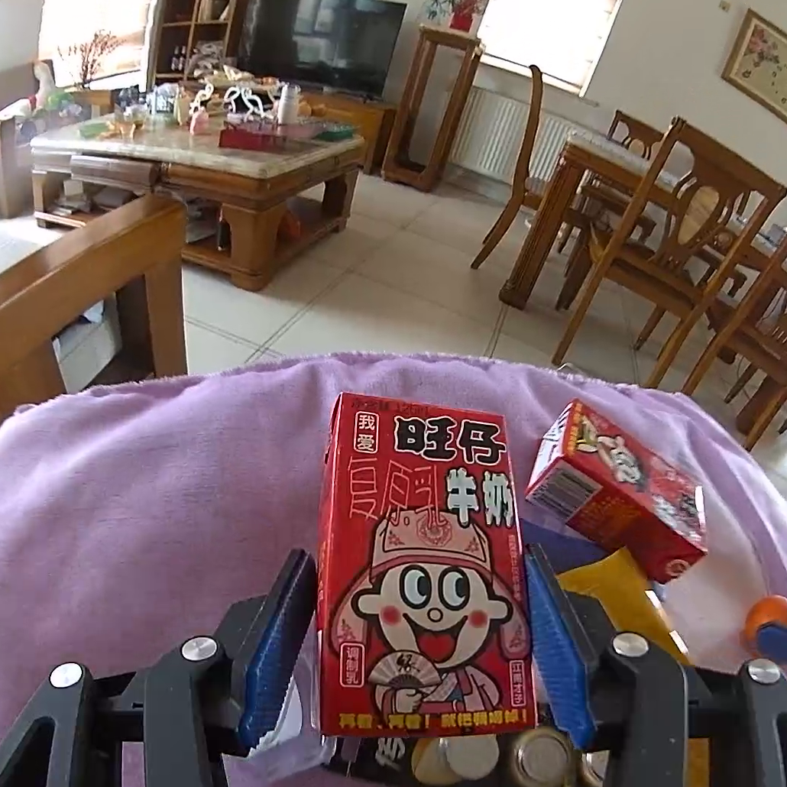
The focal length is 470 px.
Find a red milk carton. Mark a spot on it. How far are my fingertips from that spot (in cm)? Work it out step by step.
Where the fingertips would meet: pixel (415, 566), depth ≈ 13.1 cm
Red milk carton: pixel (419, 594), depth ≈ 10.3 cm
Forward = object depth - fingertip depth = 10.3 - 13.1 = -2.8 cm
Right of the fingertips ≈ 0.1 cm
Down from the fingertips ≈ -0.1 cm
Straight-line distance = √(forward² + right² + down²) = √((-2.8)² + 0.1² + (-0.1)²) = 2.8 cm
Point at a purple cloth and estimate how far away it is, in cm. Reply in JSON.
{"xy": [105, 529], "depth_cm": 14.9}
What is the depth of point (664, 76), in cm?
210.5
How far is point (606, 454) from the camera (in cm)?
19.5
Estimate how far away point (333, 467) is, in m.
0.12
